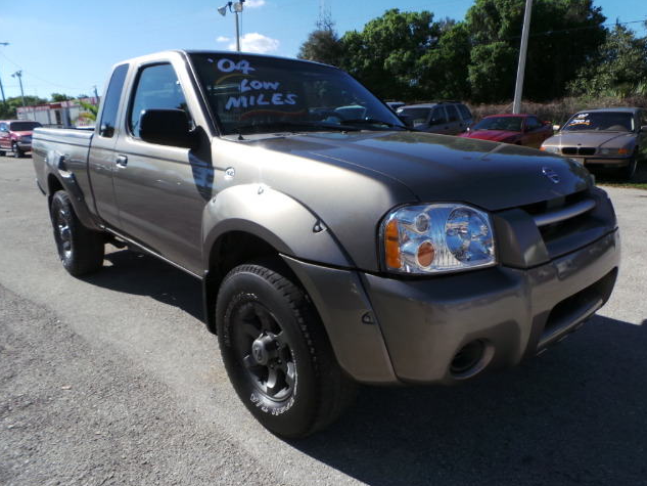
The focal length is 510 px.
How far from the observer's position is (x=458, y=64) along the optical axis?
39284mm

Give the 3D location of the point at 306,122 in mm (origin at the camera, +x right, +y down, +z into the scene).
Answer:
(-105, -727, 3061)

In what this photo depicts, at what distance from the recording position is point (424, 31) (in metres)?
43.0

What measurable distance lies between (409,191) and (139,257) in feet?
14.4

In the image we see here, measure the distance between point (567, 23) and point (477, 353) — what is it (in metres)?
42.1

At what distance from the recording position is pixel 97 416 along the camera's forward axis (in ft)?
8.43

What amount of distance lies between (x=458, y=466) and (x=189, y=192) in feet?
6.15

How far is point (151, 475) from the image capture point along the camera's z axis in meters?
2.15

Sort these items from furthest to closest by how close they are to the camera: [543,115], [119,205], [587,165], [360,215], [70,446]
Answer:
[543,115] → [587,165] → [119,205] → [70,446] → [360,215]

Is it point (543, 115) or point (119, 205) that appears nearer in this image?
point (119, 205)

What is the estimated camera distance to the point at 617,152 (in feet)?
33.1

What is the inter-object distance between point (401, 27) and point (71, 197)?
43059mm

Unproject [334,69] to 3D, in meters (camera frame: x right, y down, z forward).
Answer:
(0.09, -1.33, 3.89)

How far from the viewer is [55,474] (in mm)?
2170

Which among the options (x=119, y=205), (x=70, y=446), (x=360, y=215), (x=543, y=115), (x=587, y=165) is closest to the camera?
(x=360, y=215)

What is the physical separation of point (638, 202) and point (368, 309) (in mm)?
8253

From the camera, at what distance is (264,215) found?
2153 millimetres

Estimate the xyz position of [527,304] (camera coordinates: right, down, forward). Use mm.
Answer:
(763, 229, 1895)

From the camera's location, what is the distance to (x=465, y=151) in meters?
2.42

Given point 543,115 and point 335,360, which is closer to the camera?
point 335,360

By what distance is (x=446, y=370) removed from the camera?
1.84 m

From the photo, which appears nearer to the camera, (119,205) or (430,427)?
(430,427)

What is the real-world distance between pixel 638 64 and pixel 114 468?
3298 centimetres
